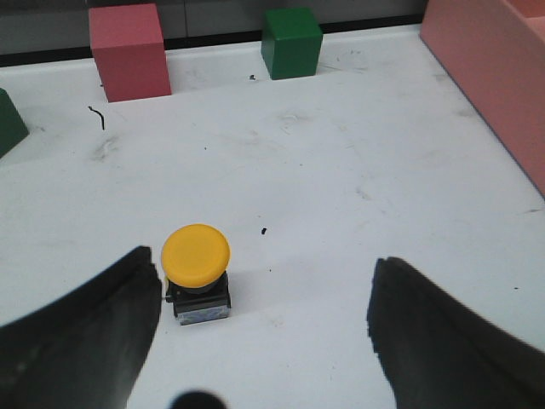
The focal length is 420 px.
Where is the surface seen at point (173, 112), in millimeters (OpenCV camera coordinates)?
(-94, -69, 396)

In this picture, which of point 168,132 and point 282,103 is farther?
point 282,103

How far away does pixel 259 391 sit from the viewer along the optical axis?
260mm

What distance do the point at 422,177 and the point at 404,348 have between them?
0.980 ft

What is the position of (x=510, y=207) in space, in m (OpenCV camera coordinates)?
(0.202, 0.019, 0.358)

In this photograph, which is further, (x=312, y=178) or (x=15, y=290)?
(x=312, y=178)

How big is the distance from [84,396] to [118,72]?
1.121 ft

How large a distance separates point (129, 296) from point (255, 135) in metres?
0.303

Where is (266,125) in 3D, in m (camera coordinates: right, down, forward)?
(-0.006, -0.057, 0.395)

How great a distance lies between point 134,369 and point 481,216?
0.326 meters

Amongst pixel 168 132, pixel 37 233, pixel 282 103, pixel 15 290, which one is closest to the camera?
pixel 15 290

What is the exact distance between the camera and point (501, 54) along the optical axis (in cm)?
37.7

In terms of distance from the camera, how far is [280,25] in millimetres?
406

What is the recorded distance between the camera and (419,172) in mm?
375

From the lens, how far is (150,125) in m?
0.384

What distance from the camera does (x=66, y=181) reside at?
0.341 m

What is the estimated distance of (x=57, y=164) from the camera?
13.83 inches

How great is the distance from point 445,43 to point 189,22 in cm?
27.1

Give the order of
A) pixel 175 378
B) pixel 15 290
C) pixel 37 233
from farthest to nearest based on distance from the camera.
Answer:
pixel 37 233 → pixel 15 290 → pixel 175 378

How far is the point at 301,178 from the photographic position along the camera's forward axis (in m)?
0.361

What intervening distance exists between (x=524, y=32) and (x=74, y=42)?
415mm

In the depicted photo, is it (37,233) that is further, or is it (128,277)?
(37,233)

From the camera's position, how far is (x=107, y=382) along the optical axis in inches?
3.41
